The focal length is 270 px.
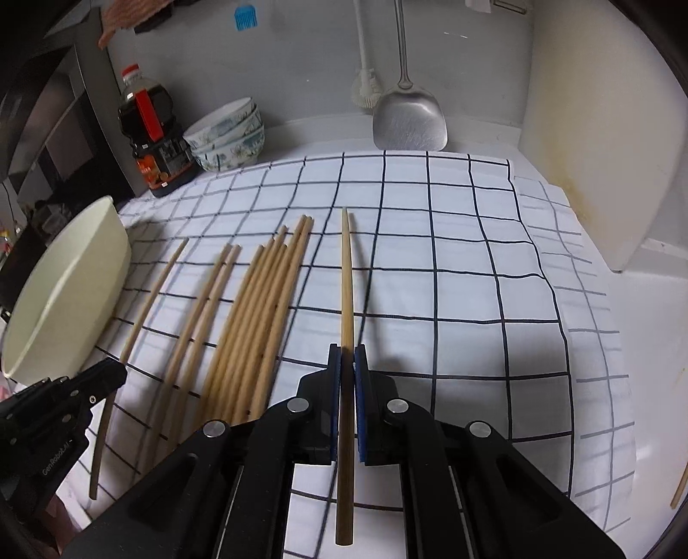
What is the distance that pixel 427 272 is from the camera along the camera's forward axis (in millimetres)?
186

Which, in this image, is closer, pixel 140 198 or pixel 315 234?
pixel 315 234

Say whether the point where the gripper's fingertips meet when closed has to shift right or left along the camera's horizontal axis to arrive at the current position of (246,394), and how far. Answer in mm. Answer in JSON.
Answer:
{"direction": "left", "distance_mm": 62}

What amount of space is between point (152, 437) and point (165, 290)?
140 mm

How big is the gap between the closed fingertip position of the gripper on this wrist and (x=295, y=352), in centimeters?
4.7

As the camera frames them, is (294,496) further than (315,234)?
No

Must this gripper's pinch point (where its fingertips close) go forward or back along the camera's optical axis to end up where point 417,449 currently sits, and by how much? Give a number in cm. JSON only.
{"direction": "back", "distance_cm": 7.4}

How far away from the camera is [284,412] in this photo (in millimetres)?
69

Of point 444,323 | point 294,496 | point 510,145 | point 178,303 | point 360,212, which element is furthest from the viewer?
point 510,145

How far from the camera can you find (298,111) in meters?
0.345

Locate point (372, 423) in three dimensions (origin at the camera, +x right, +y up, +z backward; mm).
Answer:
(8, -37, -69)

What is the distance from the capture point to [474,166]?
23.8 centimetres

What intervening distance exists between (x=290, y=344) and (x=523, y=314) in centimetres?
15.8

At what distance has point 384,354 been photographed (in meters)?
0.156

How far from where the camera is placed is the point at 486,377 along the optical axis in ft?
0.443

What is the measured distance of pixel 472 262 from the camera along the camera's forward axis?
185 mm

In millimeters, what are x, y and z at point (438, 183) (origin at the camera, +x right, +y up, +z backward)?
(96, 113, -243)

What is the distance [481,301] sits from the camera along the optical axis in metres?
0.164

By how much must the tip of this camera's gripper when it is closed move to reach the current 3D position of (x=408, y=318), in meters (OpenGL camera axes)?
(0.039, 0.020, -0.038)

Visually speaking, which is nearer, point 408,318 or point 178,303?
point 408,318

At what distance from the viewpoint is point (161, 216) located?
0.996 ft

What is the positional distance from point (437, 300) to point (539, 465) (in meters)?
0.129

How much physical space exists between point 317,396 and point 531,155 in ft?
1.405

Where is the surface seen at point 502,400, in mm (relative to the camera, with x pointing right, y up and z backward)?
(90, -62, -124)

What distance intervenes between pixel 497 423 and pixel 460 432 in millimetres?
80

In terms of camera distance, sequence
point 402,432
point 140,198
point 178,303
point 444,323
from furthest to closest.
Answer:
point 140,198 > point 178,303 > point 444,323 > point 402,432

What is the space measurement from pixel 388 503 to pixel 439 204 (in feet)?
0.796
